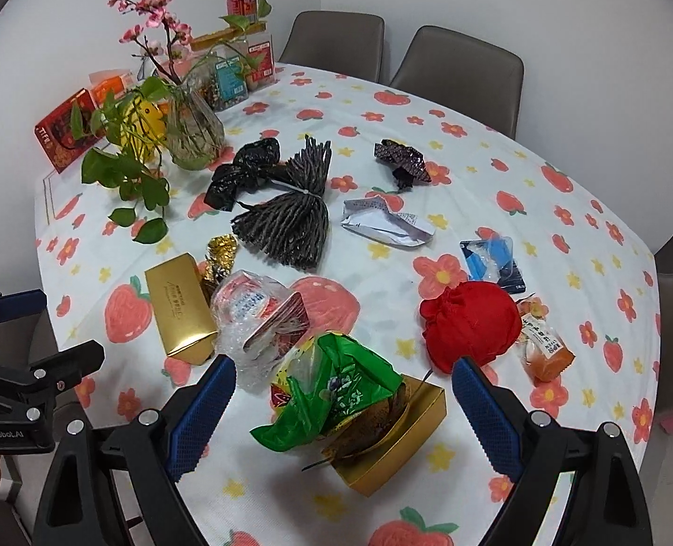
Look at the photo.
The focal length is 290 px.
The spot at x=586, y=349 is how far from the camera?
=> Roughly 23.8 cm
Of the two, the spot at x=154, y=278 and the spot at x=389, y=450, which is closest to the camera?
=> The spot at x=389, y=450
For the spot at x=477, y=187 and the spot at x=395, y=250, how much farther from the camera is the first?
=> Roughly 6.5 cm
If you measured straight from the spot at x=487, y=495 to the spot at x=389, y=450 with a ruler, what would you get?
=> Roughly 12.4 cm
